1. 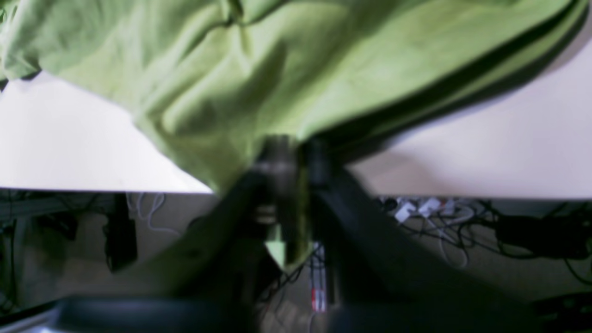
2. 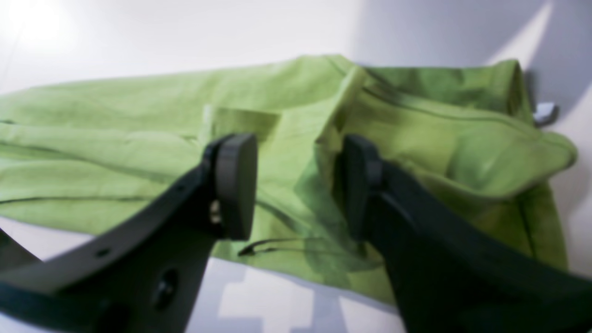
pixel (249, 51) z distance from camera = 0.208 m.
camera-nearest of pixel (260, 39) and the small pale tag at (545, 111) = The small pale tag at (545, 111).
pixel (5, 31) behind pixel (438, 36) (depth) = 0.130 m.
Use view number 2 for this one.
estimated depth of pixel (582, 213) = 0.141 m.
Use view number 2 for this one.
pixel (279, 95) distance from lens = 0.168 m.
